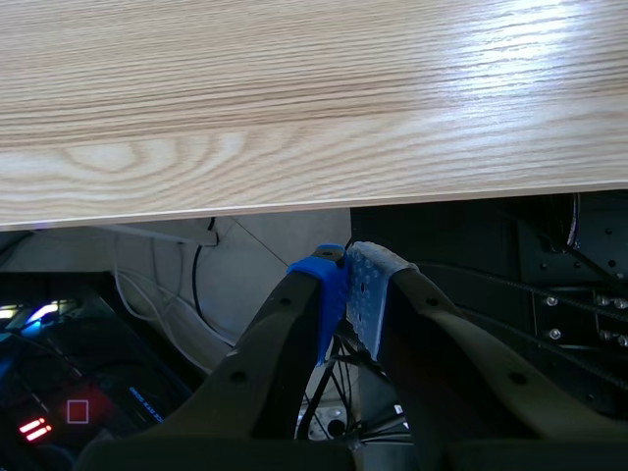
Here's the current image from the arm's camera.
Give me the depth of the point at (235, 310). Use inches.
38.2
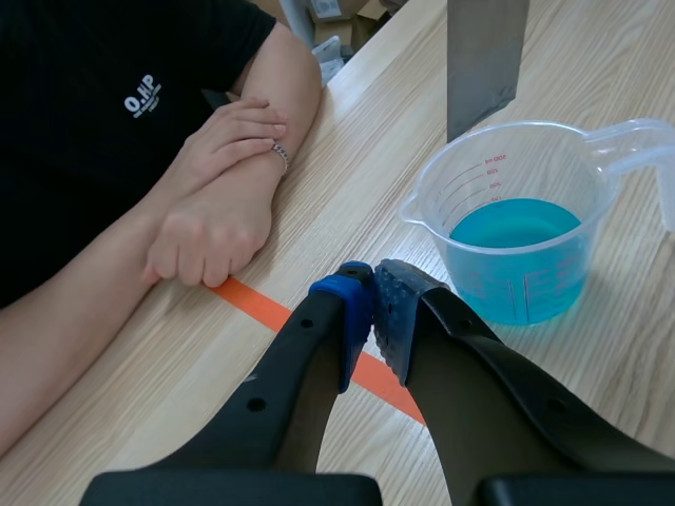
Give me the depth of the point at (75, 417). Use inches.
13.2
